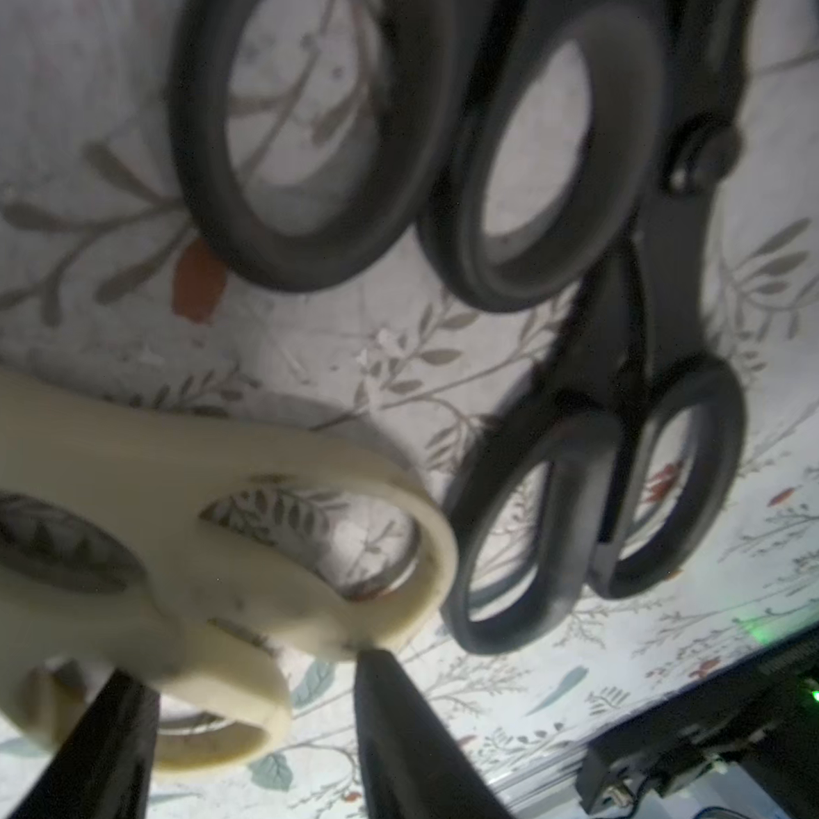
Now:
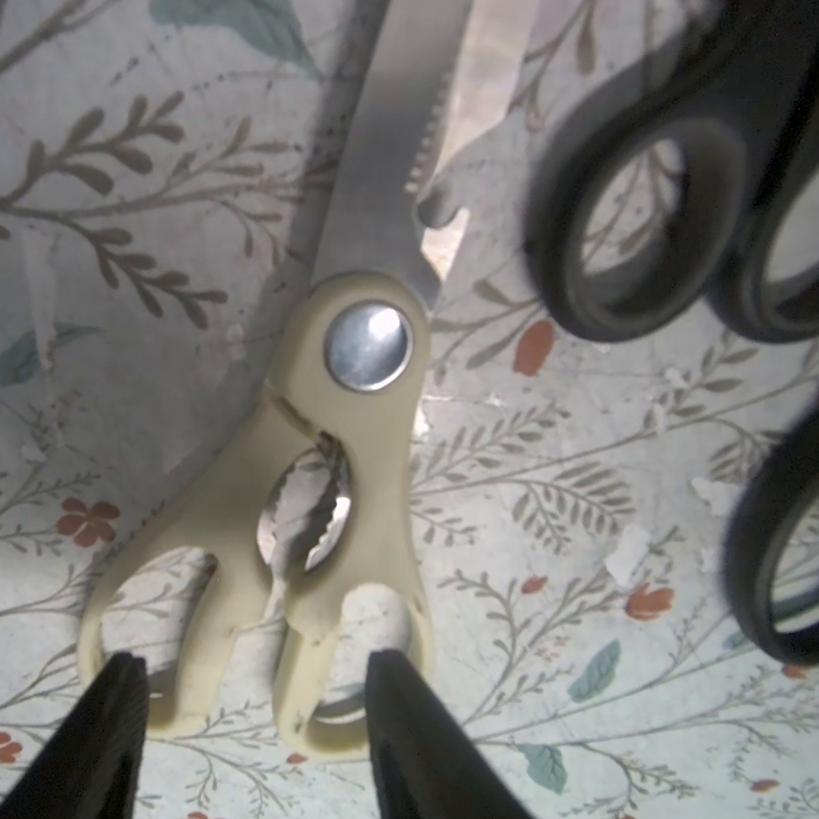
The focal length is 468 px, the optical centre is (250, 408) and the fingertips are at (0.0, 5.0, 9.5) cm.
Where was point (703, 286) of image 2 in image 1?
[412, 217]
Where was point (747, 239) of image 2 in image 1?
[461, 156]
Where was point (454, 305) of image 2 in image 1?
[53, 183]
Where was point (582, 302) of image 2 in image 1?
[245, 232]
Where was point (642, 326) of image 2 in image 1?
[333, 273]
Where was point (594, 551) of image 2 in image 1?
[304, 554]
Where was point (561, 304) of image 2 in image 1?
[215, 228]
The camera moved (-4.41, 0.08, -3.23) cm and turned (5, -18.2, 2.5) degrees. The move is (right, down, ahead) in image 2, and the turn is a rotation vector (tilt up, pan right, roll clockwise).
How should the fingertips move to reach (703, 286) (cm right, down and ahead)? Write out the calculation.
Same point in image 1: (412, 217)
Lens distortion: small
Without the rotation = (412, 217) rotated by (-5, 18.2, -2.5) degrees = (586, 223)
Parallax in x = 586 − 703 = -117 px
Pixels from centre = 586 − 250 = 336 px
Depth = (focal length × move right − pixels from centre × move ahead) ÷ parallax = (468 × (-4.41) − 336 × (-3.23)) ÷ (-117) = (-2063.88 − (-1085.28)) ÷ (-117) = -978.6 ÷ (-117) = 8.4 cm
Right of the camera ≈ 8.2 cm
Down from the camera ≈ -2.0 cm
From the fingertips = (right, down, depth) − fingertips = (8.2, -2.0, 8.4) − (0.0, 5.0, 9.5) = (8.2, -7.0, -1.1) cm
Is that point where the fingertips would close? no
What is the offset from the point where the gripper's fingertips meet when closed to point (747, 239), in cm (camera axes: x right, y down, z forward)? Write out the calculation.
Same point in image 1: (461, 156)
Lens distortion: small
Without the rotation = (461, 156) rotated by (-5, 18.2, -2.5) degrees = (647, 144)
Parallax in x = 647 − 747 = -100 px
Pixels from centre = 647 − 250 = 397 px
Depth = (focal length × move right − pixels from centre × move ahead) ÷ parallax = (468 × (-4.41) − 397 × (-3.23)) ÷ (-100) = (-2063.88 − (-1282.31)) ÷ (-100) = -781.57 ÷ (-100) = 7.8 cm
Right of the camera = (x − centre x) × depth ÷ focal length = (747 − 250) × 7.8 ÷ 468 = 8.3 cm
Down from the camera = (y − centre y) × depth ÷ focal length = (239 − 408) × 7.8 ÷ 468 = -2.8 cm
From the fingertips = (right, down, depth) − fingertips = (8.3, -2.8, 7.8) − (0.0, 5.0, 9.5) = (8.3, -7.8, -1.7) cm
Is that point where the fingertips would close? no
